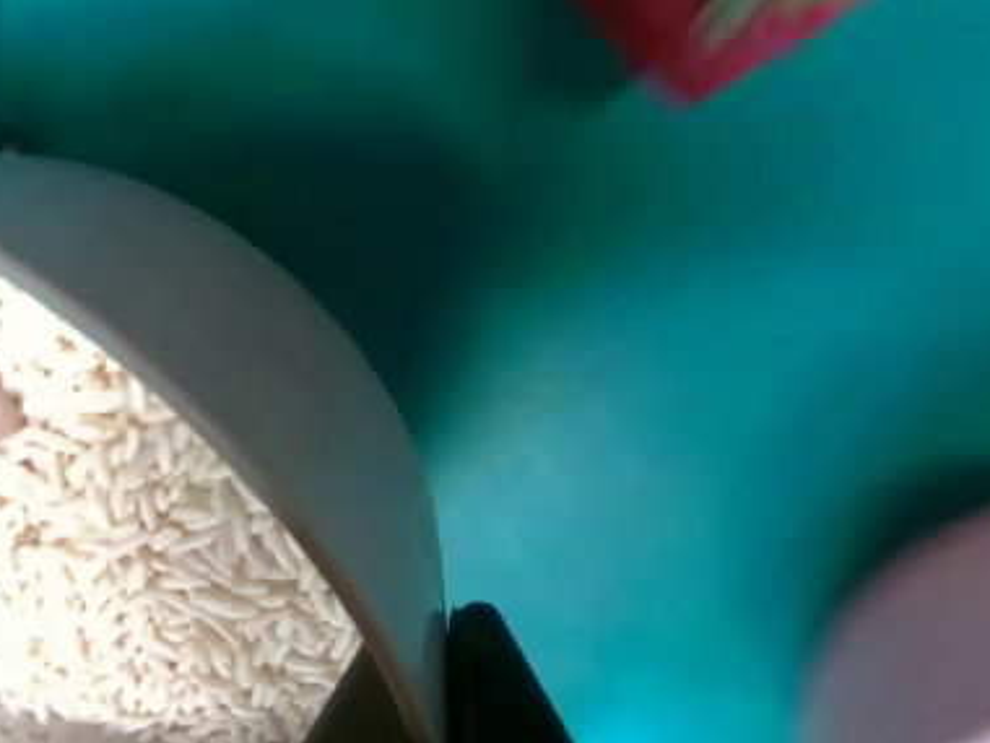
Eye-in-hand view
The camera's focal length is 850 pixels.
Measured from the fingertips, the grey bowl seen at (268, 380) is 3.8 cm away.
